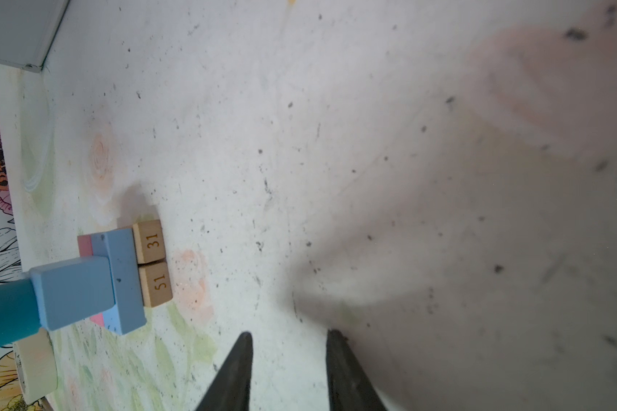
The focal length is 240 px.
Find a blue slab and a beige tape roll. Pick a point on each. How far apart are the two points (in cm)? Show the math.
Blue slab: at (111, 244), depth: about 14.8 cm
Beige tape roll: at (36, 369), depth: about 40.1 cm
Offset in the image plane: about 38.6 cm
Depth offset = 40.1 - 14.8 = 25.3 cm
Total distance = sqrt(offset in the image plane^2 + depth offset^2) = sqrt(38.6^2 + 25.3^2) = 46.2 cm
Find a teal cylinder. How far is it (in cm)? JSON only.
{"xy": [5, 319], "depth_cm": 12.3}
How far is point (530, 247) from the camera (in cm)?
6.1
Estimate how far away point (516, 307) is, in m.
0.06
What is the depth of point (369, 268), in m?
0.09
